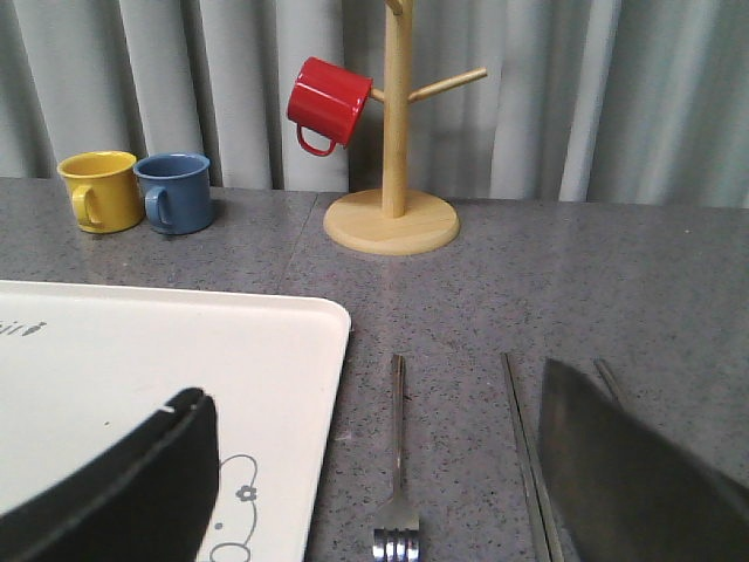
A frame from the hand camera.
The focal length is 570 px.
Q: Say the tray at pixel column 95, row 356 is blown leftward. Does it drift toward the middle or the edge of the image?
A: The edge
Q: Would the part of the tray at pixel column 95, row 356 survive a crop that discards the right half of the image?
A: Yes
